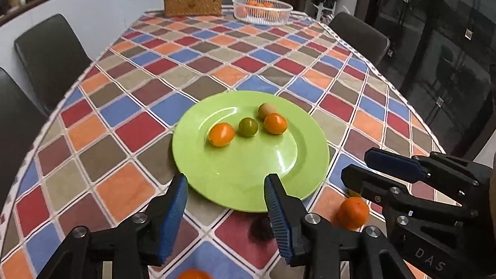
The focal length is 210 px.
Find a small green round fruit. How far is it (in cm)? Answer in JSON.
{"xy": [248, 126], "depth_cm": 30.1}
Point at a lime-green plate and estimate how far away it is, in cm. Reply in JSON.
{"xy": [228, 174], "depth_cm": 26.2}
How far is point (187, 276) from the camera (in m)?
0.151
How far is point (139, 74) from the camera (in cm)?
45.3
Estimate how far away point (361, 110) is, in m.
0.386
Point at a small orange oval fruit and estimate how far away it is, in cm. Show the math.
Location: (221, 134)
Opposite edges: (212, 144), (230, 124)
Span in the image = √((230 - 212)² + (144 - 124)²) = 27 px
Actual span ≈ 3.7 cm
Depth = focal length × actual span / span in the image = 210 × 3.7 / 27 = 28.8 cm
